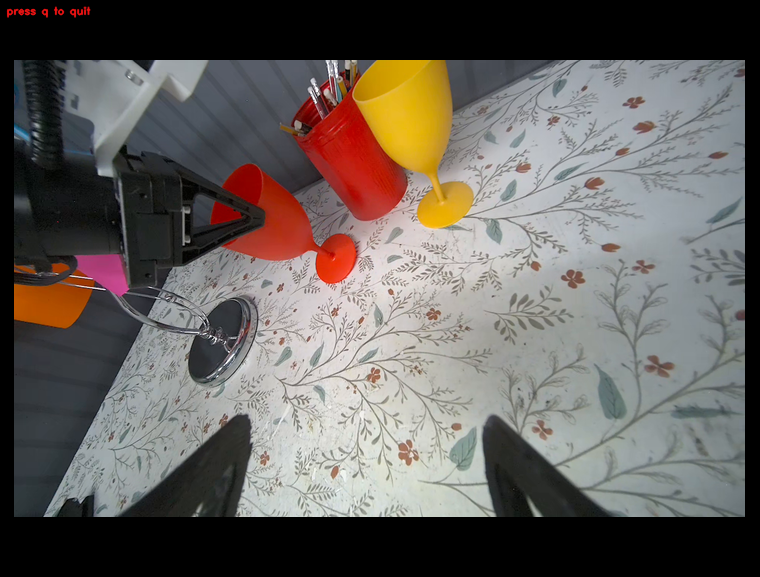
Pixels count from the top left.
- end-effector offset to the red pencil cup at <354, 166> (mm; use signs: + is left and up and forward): (11, 64, 302)
